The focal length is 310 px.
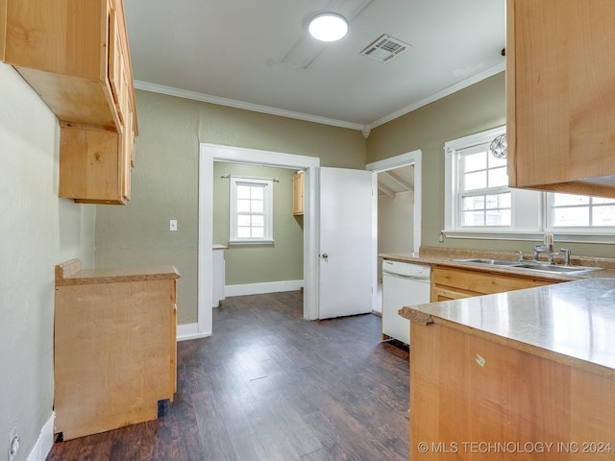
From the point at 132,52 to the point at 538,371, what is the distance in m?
3.21

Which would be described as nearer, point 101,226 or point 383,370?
point 383,370

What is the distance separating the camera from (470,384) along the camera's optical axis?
2.60 ft

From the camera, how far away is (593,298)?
1.09 metres

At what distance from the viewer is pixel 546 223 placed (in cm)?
243

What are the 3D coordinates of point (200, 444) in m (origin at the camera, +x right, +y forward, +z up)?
(-0.58, 1.65, -1.15)

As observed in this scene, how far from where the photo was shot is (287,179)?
227 inches

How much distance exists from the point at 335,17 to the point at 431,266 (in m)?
2.00

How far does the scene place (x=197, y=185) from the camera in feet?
10.8

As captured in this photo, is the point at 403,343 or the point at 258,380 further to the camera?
the point at 403,343

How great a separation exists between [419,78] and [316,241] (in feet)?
6.92

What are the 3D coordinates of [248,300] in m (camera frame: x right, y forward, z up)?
(-0.95, 4.93, -1.12)

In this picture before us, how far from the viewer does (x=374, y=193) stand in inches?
167

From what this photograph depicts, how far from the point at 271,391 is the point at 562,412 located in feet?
6.22

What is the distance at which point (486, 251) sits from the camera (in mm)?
2770

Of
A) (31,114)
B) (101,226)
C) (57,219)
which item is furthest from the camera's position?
(101,226)

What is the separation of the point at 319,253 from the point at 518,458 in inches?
127

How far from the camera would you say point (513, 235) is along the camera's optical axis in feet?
8.57

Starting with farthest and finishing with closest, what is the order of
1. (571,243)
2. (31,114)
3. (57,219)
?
1. (571,243)
2. (57,219)
3. (31,114)

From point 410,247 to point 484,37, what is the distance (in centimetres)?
416

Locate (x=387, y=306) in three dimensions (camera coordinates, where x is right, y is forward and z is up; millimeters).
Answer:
(799, 3045, -760)

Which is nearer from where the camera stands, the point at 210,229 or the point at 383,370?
the point at 383,370

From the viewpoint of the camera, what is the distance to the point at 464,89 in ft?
9.85
